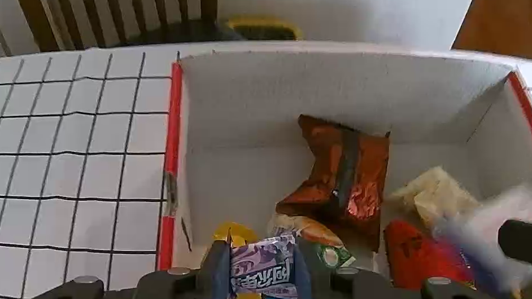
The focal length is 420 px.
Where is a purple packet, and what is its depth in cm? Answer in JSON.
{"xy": [264, 264], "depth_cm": 14.0}
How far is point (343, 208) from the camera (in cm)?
31.0
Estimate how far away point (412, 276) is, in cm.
28.0
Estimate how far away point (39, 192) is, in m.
0.343
